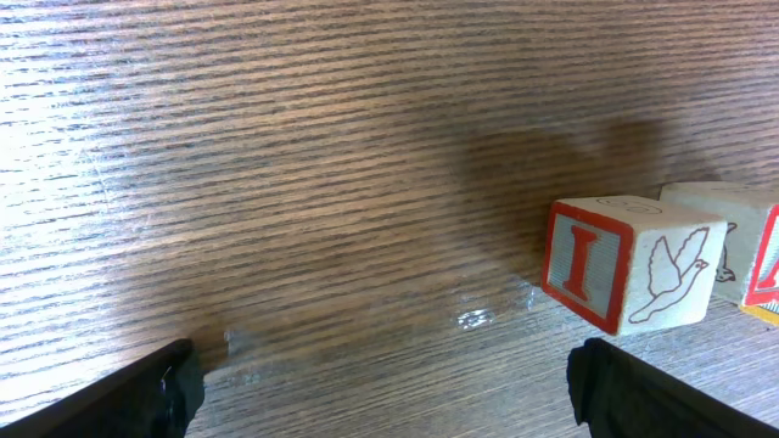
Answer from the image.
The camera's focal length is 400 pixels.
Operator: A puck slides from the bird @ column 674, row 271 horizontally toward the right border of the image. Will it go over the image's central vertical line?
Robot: no
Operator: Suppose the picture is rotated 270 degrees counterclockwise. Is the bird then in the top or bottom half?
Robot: bottom
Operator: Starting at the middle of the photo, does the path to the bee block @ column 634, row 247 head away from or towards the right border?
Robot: towards
